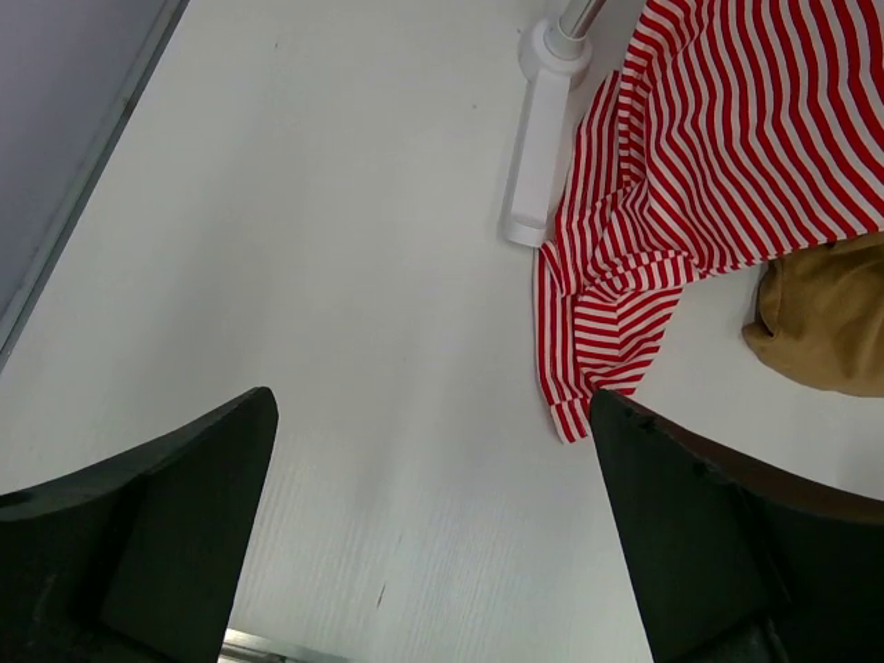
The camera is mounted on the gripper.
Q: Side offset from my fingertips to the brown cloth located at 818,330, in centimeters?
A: Estimate: 29.6cm to the right.
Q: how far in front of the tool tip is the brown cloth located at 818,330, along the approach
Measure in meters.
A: Something like 0.196m.
